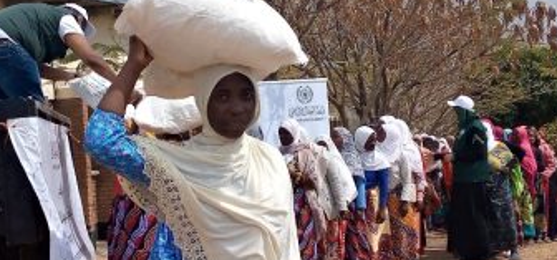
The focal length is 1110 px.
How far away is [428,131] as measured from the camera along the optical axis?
58.7ft

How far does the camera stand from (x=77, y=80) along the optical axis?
5909 millimetres

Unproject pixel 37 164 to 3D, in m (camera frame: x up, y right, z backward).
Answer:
(-0.19, -1.32, -6.04)

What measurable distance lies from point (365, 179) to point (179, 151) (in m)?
8.78

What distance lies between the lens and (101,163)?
329cm

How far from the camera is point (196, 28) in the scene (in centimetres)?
328

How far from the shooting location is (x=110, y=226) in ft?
26.3

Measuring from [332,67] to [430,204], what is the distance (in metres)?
2.21

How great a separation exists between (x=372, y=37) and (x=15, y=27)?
28.1 feet

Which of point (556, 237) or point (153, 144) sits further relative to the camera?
point (556, 237)

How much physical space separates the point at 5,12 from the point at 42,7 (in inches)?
8.9

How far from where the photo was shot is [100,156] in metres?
3.26

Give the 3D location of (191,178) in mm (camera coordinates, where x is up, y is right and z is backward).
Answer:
(-144, -261, -3329)

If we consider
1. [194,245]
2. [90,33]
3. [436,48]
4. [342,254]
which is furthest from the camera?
[436,48]

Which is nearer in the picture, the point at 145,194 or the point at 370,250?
the point at 145,194

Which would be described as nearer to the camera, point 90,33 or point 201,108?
point 201,108

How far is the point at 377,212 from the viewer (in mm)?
12120

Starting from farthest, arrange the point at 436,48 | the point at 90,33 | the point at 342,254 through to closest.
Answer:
the point at 436,48 → the point at 342,254 → the point at 90,33

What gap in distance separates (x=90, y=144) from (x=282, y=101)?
782 centimetres

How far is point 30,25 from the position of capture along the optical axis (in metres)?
6.65

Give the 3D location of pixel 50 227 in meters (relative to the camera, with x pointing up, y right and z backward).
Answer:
(-0.54, -1.25, -6.07)

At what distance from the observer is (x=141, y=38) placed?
11.1 ft

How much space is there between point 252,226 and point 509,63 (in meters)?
17.3
